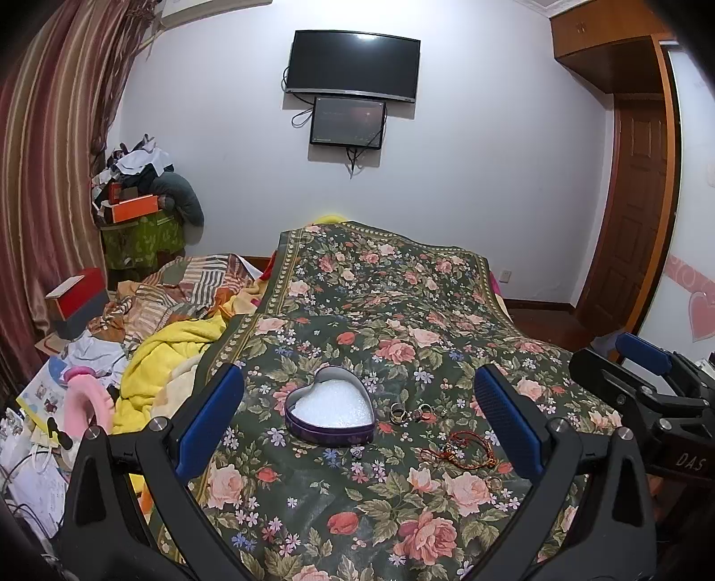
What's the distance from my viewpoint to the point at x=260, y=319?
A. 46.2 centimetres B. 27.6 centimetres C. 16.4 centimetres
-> A.
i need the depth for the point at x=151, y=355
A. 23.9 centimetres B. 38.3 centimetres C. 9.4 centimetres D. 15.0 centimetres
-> B.
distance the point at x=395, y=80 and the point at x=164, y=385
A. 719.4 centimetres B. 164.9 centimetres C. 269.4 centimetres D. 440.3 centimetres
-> B.
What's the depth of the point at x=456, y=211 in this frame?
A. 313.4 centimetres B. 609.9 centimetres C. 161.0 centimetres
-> C.
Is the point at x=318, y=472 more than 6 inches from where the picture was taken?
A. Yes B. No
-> A.
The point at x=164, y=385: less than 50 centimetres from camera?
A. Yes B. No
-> A.
